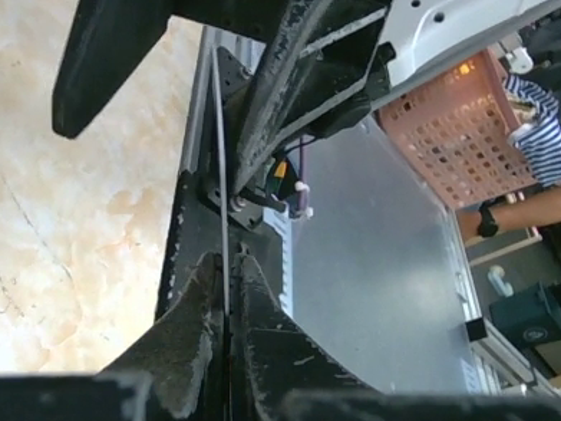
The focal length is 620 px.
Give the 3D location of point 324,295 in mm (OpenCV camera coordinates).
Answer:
(38, 75, 564)

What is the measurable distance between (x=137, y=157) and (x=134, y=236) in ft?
0.22

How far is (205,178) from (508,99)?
0.55 metres

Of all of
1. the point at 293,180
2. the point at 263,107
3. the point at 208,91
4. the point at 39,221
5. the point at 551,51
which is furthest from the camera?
the point at 551,51

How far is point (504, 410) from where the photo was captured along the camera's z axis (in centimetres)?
3.3

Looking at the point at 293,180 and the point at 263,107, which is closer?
the point at 263,107

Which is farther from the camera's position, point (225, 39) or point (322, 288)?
point (225, 39)

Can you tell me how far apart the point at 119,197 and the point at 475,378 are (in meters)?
0.57

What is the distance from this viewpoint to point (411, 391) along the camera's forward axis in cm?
62.8

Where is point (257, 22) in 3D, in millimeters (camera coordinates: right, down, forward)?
(-8, -60, 196)

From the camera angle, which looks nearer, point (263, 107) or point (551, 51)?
point (263, 107)

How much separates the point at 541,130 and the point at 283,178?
1.544ft

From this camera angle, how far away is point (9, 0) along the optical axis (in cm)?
38.1

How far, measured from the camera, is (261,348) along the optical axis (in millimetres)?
88

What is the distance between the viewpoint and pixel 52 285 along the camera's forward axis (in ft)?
1.04

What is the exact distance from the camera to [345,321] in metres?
0.57

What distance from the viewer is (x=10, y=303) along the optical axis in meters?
0.29

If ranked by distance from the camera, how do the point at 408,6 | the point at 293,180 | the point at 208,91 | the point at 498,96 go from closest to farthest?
the point at 408,6
the point at 208,91
the point at 293,180
the point at 498,96

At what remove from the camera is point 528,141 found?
2.932ft

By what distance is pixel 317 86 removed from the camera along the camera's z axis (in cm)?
18.2

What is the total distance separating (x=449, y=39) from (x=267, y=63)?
341 mm

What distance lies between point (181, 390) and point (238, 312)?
0.03 meters

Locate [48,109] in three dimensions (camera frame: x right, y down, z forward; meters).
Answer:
(-0.144, -0.062, 0.370)
